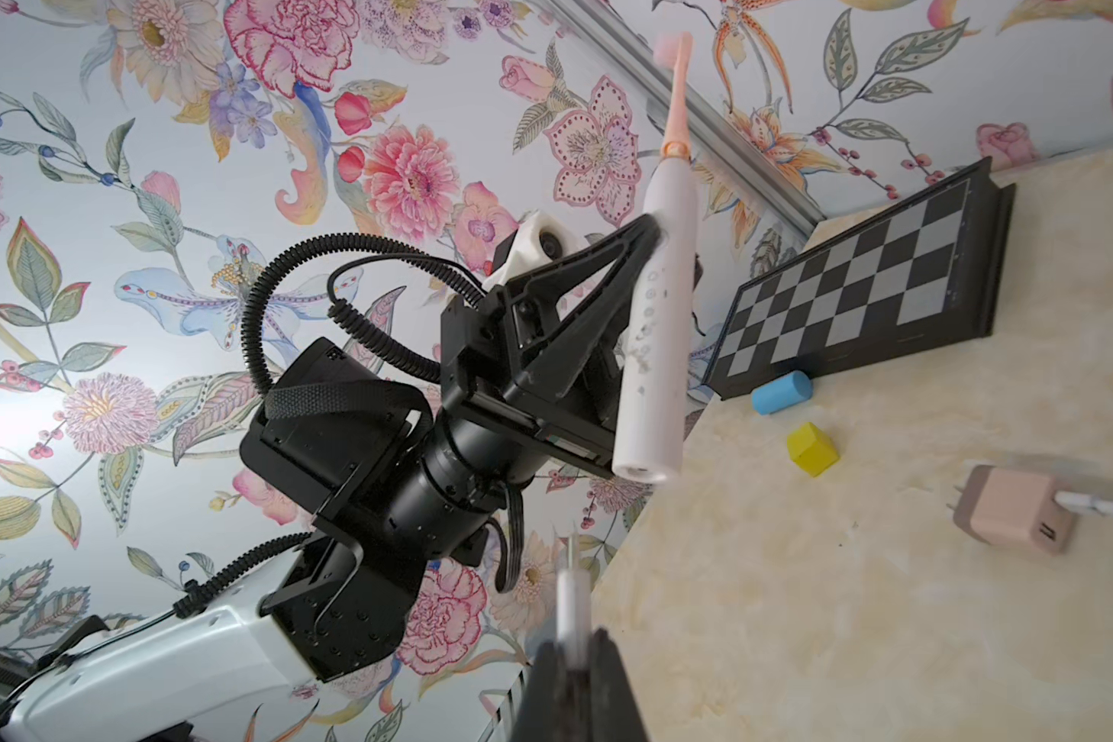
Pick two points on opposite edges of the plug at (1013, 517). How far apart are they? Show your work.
Real size ≈ 4.2 cm
Edge pixels: (1009, 545), (1022, 470)
Apparent size = √((1022 - 1009)² + (545 - 470)²) = 76 px
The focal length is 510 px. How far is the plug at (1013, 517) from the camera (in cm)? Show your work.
Depth = focal length × real size / apparent size = 510 × 4.2 / 76 = 28.2 cm
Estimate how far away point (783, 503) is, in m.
0.49
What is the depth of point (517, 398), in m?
0.20
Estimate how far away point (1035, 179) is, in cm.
43.2
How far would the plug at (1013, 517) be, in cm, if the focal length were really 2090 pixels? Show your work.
Depth = focal length × real size / apparent size = 2090 × 4.2 / 76 = 115.5 cm
